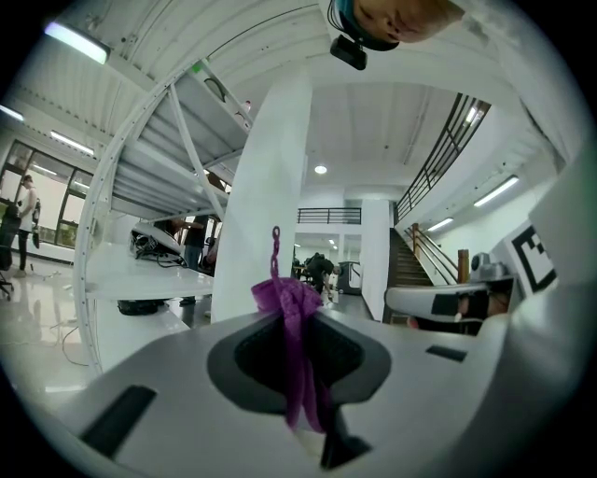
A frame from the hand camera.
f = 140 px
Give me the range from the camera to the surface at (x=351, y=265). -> Around 391.5 cm.
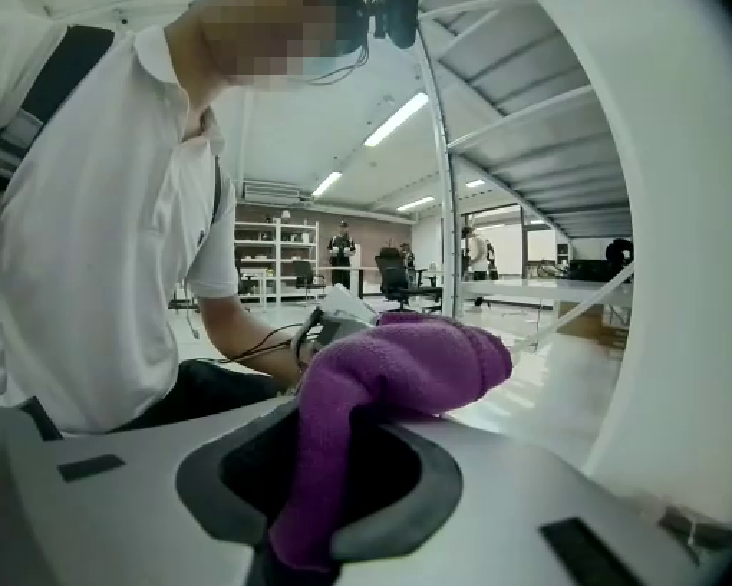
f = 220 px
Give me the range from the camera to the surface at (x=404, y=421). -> Around 8.1 cm.
